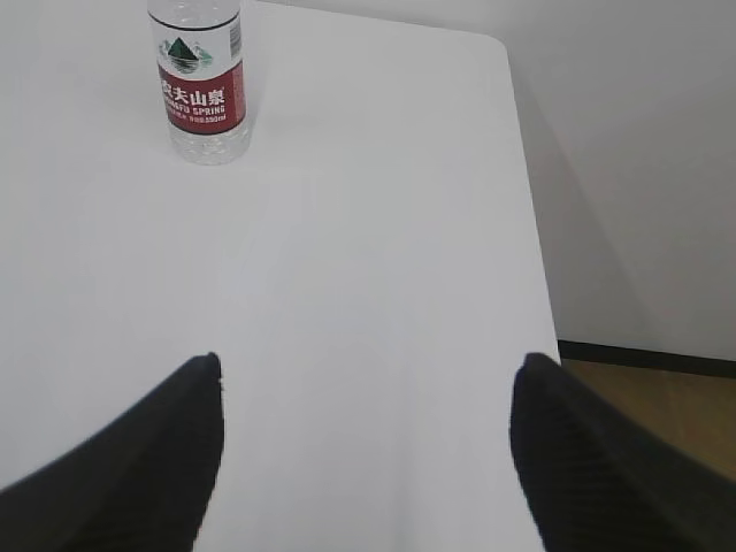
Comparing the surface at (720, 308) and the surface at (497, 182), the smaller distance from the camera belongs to the surface at (497, 182).
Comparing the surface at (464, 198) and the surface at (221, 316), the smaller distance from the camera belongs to the surface at (221, 316).
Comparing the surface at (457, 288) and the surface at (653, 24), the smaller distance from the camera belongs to the surface at (457, 288).
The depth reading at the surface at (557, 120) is 76.2 cm.
